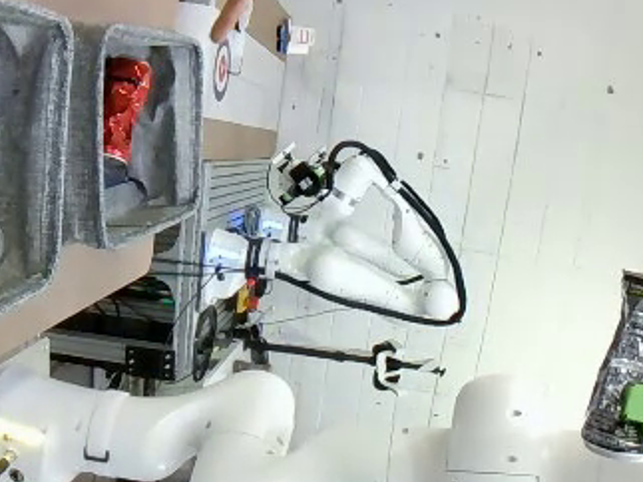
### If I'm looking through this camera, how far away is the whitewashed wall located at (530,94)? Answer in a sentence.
The range from the camera to the whitewashed wall located at (530,94) is 3.55 m.

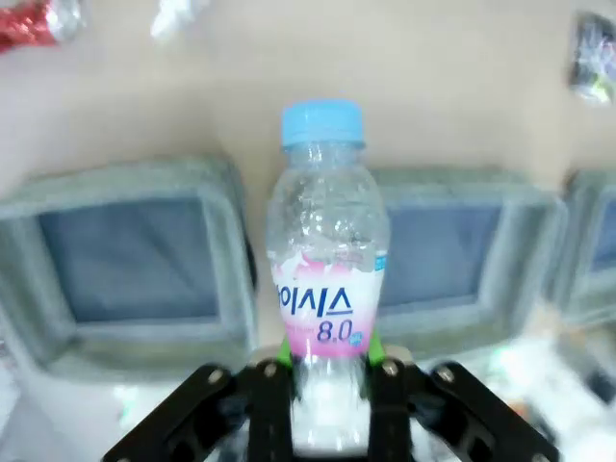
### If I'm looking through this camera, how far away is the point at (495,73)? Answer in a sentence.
The range from the camera to the point at (495,73) is 0.31 m.

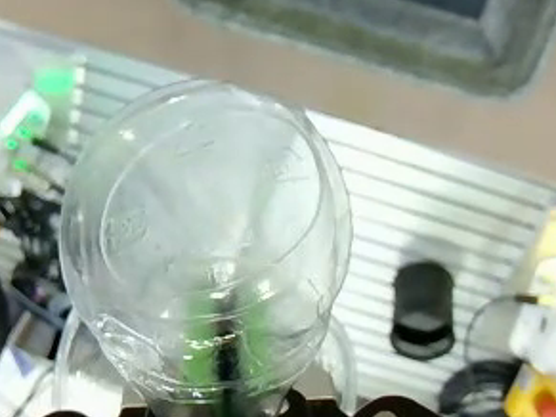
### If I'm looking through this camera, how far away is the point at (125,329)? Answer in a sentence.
The range from the camera to the point at (125,329) is 0.11 m.

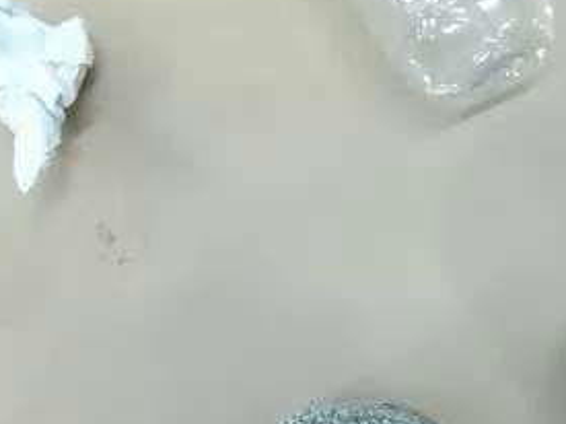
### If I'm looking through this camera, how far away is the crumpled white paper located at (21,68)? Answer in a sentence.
The range from the camera to the crumpled white paper located at (21,68) is 0.26 m.

